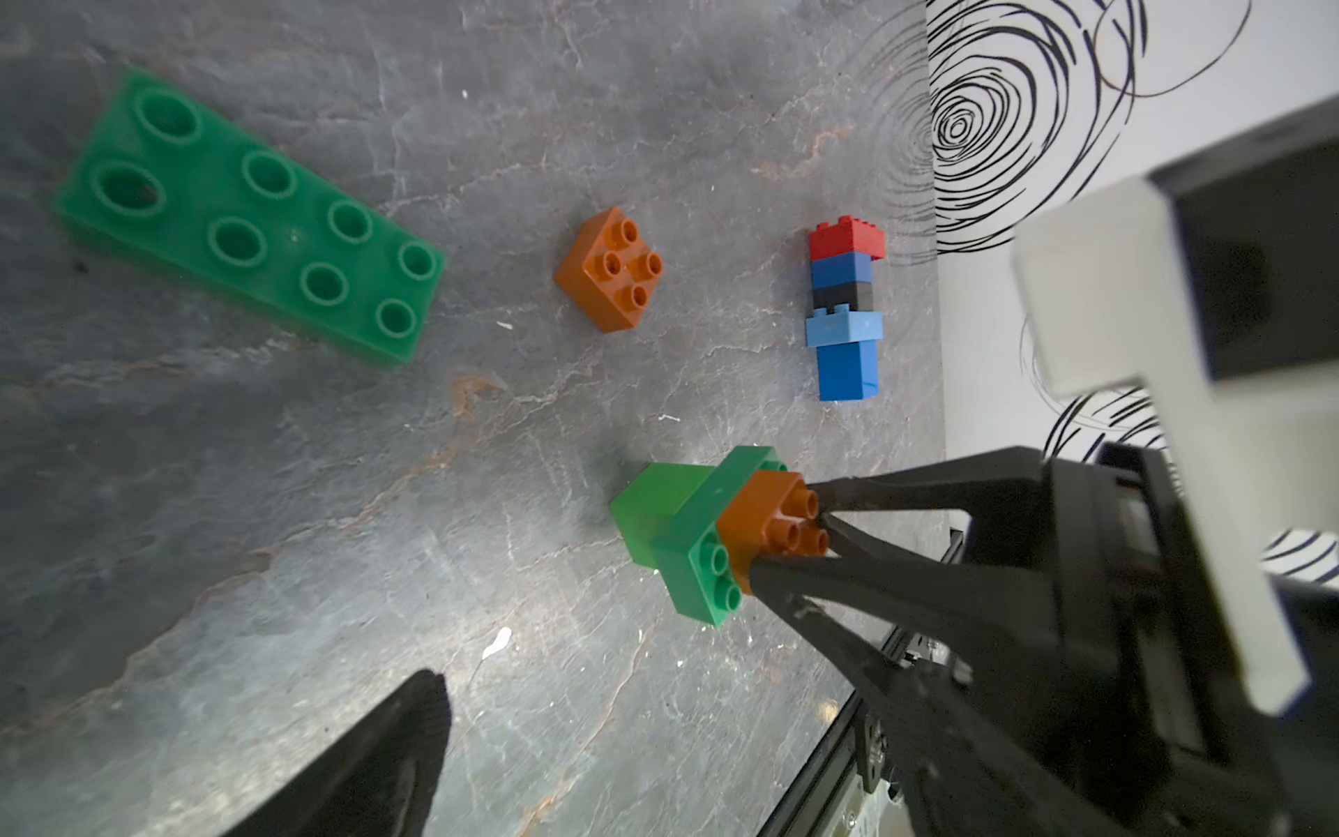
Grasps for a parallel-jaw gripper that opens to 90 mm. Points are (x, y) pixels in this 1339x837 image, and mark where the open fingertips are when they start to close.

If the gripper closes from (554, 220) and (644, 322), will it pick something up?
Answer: Yes

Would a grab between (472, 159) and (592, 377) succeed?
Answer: No

